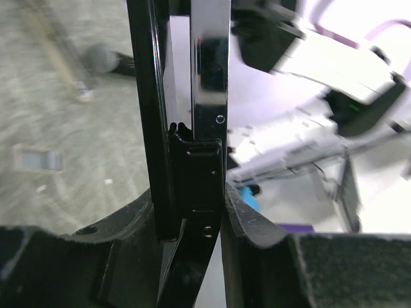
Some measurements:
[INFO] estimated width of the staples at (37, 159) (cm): 3.1
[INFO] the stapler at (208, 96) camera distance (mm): 97
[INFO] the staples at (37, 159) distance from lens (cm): 31.0
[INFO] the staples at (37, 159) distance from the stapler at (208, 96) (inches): 11.8
